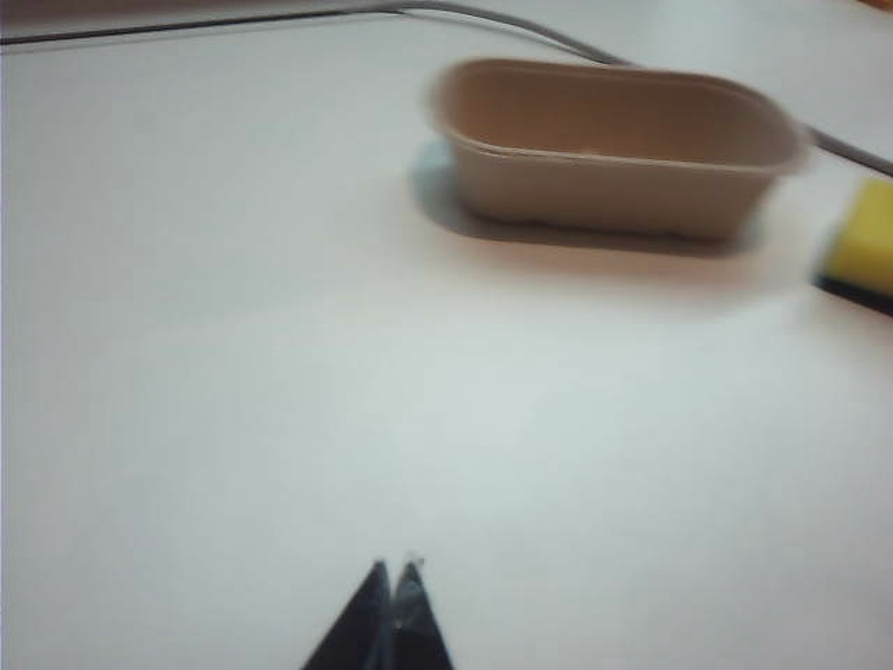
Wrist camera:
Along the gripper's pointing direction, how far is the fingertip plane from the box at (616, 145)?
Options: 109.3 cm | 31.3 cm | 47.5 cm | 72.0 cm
31.3 cm
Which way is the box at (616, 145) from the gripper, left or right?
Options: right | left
right
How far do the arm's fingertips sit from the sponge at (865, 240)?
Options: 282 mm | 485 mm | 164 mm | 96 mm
282 mm
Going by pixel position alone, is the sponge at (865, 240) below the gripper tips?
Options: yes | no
no
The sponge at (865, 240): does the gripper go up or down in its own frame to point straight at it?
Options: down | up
down
